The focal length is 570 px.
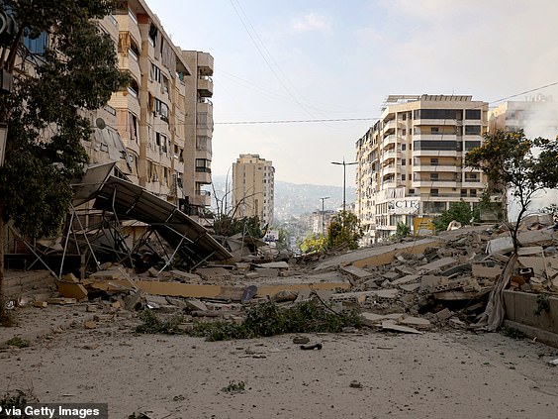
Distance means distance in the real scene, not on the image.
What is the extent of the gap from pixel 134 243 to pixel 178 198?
783 inches

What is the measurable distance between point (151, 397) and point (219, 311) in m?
7.61

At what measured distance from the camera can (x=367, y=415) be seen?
559cm

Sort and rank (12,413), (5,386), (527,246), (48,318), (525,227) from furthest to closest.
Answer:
(525,227), (527,246), (48,318), (5,386), (12,413)

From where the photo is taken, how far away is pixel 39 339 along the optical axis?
9667 mm

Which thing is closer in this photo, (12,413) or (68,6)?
(12,413)

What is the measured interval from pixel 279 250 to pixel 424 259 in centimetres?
1322

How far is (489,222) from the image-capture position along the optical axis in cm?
3550

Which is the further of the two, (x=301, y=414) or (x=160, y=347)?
(x=160, y=347)

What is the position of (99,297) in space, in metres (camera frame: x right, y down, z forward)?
(-4.51, 2.21, 14.37)

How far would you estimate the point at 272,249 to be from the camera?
109ft

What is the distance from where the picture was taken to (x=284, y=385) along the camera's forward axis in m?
6.69

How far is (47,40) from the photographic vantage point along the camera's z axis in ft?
53.9

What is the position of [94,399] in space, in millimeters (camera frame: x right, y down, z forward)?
(-1944, 2001, 6022)

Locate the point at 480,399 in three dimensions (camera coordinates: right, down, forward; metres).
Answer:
(2.18, 2.06, 6.21)

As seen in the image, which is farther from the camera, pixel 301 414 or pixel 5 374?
pixel 5 374

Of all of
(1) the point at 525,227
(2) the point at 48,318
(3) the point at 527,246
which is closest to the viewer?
(2) the point at 48,318

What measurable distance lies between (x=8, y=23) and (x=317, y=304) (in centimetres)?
754

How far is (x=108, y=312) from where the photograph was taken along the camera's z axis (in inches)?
497

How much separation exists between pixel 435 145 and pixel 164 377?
7496 cm

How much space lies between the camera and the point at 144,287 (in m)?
15.8

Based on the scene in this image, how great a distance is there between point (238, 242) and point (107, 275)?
1214cm

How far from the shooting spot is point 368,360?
27.0ft
